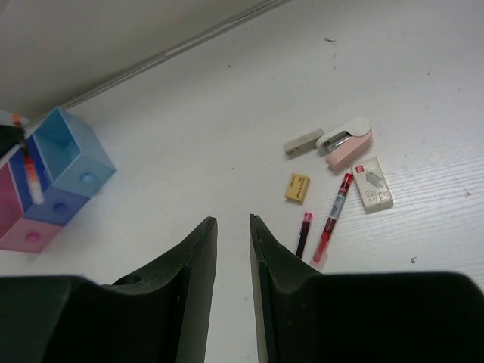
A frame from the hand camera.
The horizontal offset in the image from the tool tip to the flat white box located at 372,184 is 5.9 inches right.
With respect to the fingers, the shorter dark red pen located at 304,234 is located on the right.
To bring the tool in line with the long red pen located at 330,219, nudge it right.
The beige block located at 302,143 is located 10.0 inches from the end effector's fingertips.
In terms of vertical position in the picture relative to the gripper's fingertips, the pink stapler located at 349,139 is further up.
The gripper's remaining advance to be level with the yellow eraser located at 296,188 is 6.0 inches.
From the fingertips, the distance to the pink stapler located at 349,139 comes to 9.9 inches.
